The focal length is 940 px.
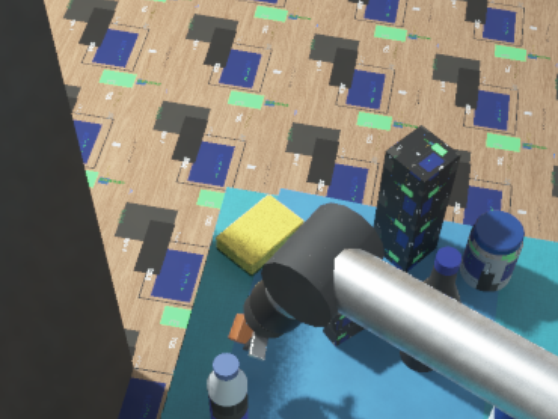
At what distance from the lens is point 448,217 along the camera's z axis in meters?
2.271

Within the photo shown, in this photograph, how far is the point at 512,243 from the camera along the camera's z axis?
1.255 metres

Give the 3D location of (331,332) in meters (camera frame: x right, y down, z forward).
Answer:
(0.070, 0.166, 1.259)

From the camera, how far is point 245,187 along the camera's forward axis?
2.317 metres

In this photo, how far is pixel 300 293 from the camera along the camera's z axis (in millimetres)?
974

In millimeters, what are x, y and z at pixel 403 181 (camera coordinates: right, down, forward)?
(162, -37, 1220)

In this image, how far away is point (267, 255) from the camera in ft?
4.387

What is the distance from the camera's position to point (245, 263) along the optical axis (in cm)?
132.5

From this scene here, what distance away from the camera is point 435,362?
88.8 centimetres

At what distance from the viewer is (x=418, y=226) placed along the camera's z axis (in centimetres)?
126.5

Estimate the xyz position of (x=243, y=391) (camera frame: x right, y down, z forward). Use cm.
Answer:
(-4.3, 21.6, 111.1)

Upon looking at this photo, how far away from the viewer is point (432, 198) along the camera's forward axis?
4.050ft
